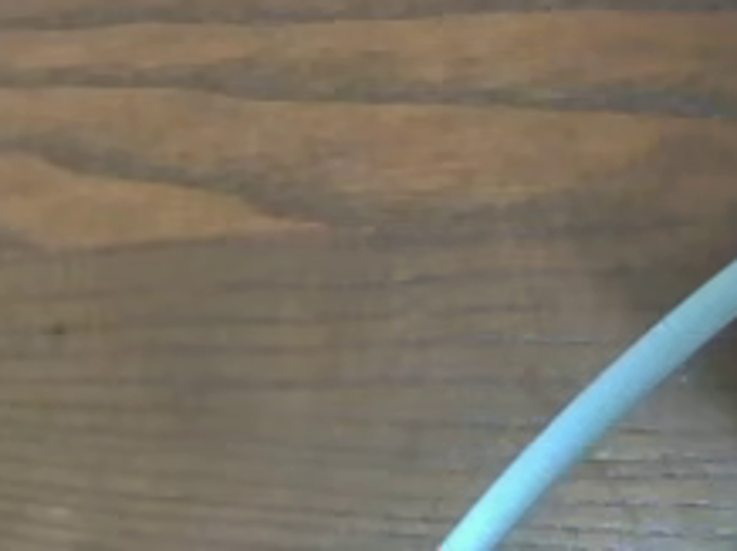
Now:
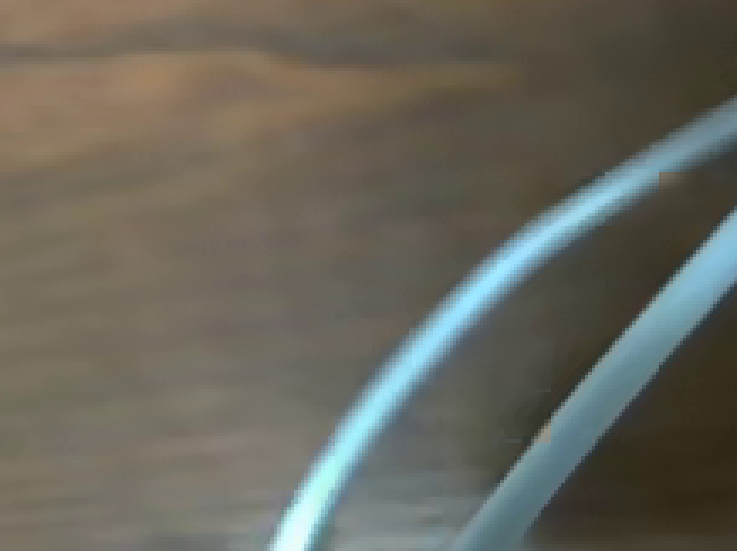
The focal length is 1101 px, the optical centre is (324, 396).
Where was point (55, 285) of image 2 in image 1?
[495, 317]
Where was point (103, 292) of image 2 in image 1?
[544, 330]
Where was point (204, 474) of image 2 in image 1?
[625, 517]
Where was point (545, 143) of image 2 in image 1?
out of view
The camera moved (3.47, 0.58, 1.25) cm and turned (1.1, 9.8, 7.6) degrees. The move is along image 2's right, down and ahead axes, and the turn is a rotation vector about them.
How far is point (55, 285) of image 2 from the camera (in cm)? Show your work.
In image 1: (495, 317)
Lens distortion: small
With the camera's turn undone = (495, 317) rotated by (-1.1, -9.8, -7.6) degrees = (295, 330)
Shift in x = 295 − 55 = 240 px
Pixels from centre = 295 − 324 = -29 px
Depth = (focal length × move right − pixels from centre × move ahead) ÷ shift = (1101 × 3.47 − (-29) × 1.25) ÷ 240 = (3820.47 − (-36.25)) ÷ 240 = 3856.72 ÷ 240 = 16.1 cm
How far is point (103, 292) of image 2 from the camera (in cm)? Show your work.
In image 1: (544, 330)
Lens distortion: small
With the camera's turn undone = (544, 330) rotated by (-1.1, -9.8, -7.6) degrees = (344, 337)
Shift in x = 344 − 103 = 241 px
Pixels from centre = 344 − 324 = 20 px
Depth = (focal length × move right − pixels from centre × move ahead) ÷ shift = (1101 × 3.47 − 20 × 1.25) ÷ 241 = (3820.47 − 25) ÷ 241 = 3795.47 ÷ 241 = 15.7 cm
